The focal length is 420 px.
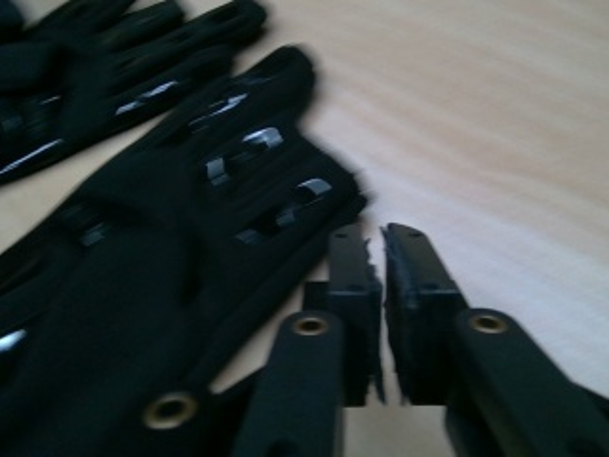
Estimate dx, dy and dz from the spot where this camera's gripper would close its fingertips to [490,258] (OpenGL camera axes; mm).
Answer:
(43, -3, -21)

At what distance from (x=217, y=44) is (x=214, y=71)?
0.054ft

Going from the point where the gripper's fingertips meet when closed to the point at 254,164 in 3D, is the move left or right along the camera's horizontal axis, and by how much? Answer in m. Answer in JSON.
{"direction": "left", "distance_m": 0.037}

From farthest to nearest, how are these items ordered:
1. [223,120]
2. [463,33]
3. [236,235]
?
1. [463,33]
2. [223,120]
3. [236,235]

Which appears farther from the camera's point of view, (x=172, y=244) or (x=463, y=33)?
(x=463, y=33)

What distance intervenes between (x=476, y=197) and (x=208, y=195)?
3.79 inches

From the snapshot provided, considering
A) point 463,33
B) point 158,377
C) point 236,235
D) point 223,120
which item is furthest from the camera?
point 463,33

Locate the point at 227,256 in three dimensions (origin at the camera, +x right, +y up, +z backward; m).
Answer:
(-0.025, -0.009, -0.137)

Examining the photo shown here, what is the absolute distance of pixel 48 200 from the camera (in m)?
0.175

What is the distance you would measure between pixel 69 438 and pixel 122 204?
7.6cm

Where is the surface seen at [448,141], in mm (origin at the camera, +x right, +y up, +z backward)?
(57, 34, -159)

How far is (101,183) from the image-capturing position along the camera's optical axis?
15.7 cm

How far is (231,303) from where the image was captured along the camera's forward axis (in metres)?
0.132

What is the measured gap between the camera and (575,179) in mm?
142

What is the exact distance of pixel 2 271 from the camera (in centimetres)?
15.3

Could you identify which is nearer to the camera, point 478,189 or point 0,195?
point 478,189

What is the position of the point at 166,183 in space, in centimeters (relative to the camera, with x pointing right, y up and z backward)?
(-4.9, 1.6, -15.4)

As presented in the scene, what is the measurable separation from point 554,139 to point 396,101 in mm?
65

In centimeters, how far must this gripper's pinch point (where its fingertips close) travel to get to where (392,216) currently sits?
3.9

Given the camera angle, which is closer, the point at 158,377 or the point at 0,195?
the point at 158,377

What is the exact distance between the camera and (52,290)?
143mm

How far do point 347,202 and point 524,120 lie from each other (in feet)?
0.267

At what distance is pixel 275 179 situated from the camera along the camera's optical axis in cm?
14.9

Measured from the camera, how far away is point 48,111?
0.190 m

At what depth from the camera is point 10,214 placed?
0.174 m

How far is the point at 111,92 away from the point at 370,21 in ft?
0.415

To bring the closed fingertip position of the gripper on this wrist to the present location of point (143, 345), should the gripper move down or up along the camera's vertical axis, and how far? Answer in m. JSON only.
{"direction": "down", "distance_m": 0.027}
